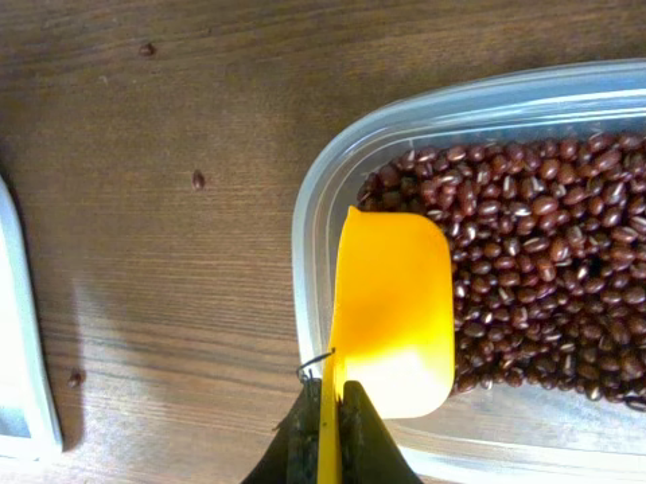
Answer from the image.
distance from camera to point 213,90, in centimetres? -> 22
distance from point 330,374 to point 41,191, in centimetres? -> 25
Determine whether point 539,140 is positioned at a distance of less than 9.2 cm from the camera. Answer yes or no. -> No
